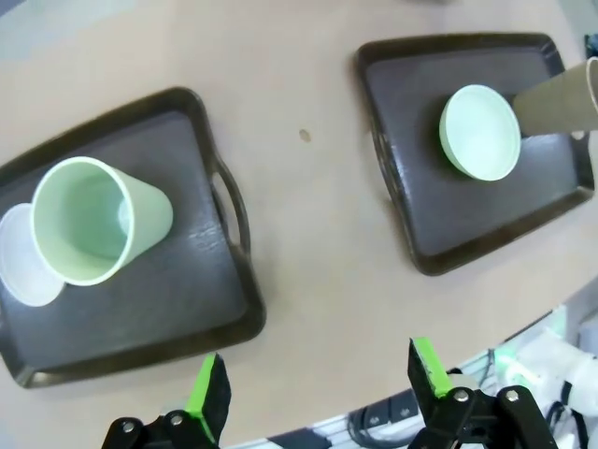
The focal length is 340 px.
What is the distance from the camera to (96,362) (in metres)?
0.33

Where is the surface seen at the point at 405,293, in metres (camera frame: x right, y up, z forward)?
(0.149, -0.082, 0.432)

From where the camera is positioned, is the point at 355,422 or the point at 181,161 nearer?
the point at 181,161

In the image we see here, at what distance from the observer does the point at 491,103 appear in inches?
14.79

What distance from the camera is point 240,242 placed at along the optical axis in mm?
374

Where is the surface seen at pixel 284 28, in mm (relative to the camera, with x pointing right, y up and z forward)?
(-11, 251, 369)

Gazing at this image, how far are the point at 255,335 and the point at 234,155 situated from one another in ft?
0.66

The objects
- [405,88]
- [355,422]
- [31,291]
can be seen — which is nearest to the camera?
[31,291]

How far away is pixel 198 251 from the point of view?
36.2cm

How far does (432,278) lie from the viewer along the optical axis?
442 mm

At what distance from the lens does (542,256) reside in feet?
1.58

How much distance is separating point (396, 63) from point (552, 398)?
24.96 inches

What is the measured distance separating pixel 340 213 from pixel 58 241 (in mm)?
301

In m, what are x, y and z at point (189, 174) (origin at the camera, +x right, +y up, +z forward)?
(-0.114, 0.062, 0.355)

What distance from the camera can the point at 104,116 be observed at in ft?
1.03

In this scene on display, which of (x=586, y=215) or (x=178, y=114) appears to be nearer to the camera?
(x=178, y=114)

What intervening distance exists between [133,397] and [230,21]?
1.557 ft

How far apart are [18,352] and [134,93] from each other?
35.3 cm

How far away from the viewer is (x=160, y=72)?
339 mm

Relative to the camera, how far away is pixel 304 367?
1.327 feet

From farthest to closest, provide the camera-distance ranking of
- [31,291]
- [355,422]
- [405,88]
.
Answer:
[355,422]
[405,88]
[31,291]

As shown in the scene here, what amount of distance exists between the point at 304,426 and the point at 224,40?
0.50 metres
